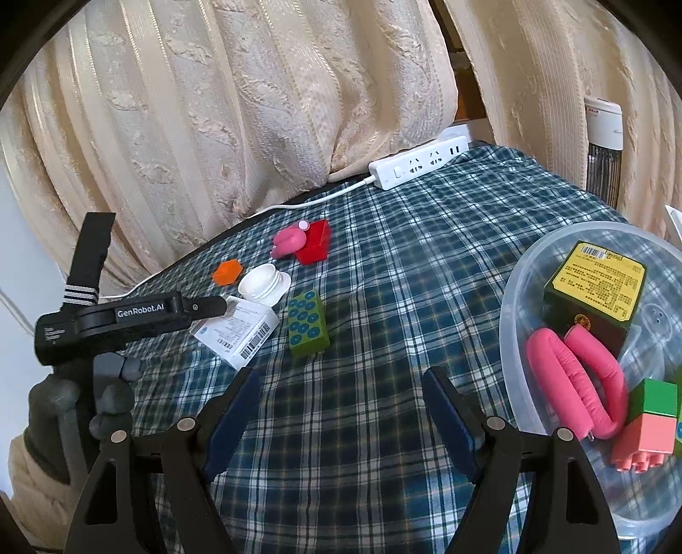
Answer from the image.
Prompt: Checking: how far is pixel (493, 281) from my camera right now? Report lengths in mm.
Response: about 183 millimeters

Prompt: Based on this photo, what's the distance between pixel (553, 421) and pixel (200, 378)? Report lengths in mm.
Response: about 294 millimeters

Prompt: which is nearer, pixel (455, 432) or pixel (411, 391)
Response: pixel (455, 432)

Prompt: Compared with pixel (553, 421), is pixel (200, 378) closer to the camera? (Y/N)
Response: N

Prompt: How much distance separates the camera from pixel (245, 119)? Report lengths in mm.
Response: about 323 millimeters

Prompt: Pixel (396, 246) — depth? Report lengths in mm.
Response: about 261 millimeters

